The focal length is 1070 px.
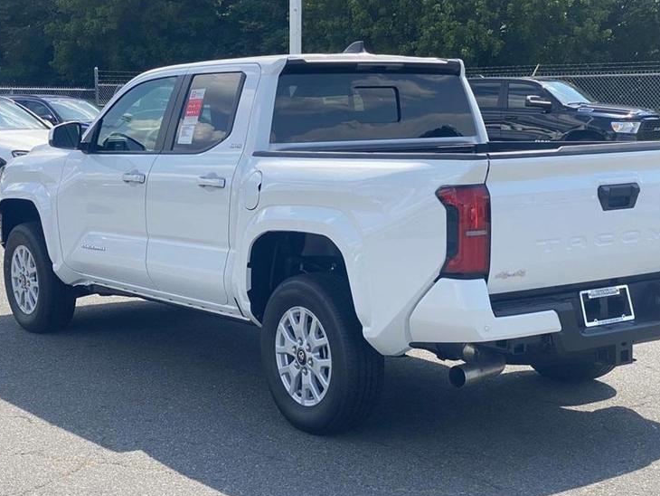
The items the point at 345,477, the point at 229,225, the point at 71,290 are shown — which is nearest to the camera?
the point at 345,477

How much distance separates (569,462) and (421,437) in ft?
2.63

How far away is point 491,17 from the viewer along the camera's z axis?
3949cm

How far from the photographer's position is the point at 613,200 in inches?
203

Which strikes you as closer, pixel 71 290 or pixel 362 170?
pixel 362 170

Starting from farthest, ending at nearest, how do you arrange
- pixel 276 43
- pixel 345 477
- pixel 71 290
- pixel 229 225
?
pixel 276 43, pixel 71 290, pixel 229 225, pixel 345 477

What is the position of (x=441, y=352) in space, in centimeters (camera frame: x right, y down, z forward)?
(54, 50, 513)

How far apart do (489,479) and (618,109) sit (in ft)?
51.9

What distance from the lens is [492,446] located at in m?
5.40

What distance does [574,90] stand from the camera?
20335 mm

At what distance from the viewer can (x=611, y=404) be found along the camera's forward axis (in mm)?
6108

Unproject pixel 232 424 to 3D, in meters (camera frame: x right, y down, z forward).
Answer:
(-0.52, 0.96, 5.81)

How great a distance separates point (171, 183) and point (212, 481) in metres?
2.14

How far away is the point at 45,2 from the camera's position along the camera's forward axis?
53.9m

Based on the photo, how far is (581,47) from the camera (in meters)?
41.7

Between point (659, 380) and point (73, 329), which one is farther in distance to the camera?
point (73, 329)

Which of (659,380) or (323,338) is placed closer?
(323,338)

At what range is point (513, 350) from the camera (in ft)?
16.2

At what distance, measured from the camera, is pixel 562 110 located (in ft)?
63.4

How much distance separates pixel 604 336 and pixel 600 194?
2.23ft

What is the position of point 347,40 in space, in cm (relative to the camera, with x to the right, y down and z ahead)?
(70, -824, 4230)

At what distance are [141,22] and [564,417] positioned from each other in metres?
45.9

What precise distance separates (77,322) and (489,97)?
504 inches
